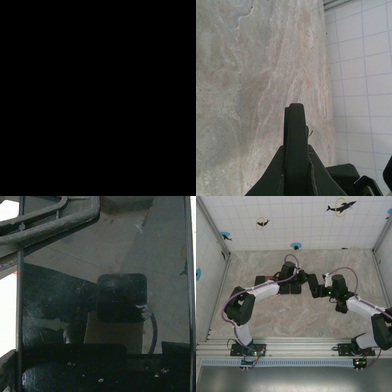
<question>Which way, and how far, should the hand shift sideways to be centered on the black phone at column 105, row 258? [m] Tell me briefly.</question>
<answer>Around 0.001 m to the left.</answer>
<question>How far back from the lens is the black phone at column 105, row 258? [m] Tell me briefly.</question>
<answer>Estimated at 0.091 m.</answer>
<question>How much do I need to move up or down, in my own frame, to center the gripper on the black phone at column 105, row 258? [m] Answer in a sentence.</question>
<answer>Go 0.041 m up.</answer>
